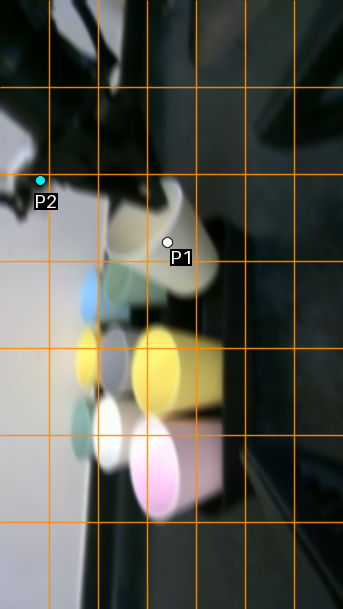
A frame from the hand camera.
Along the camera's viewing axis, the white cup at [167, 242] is 0.229 m out.
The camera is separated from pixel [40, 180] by 0.207 m.
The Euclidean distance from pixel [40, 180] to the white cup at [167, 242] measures 0.096 m.
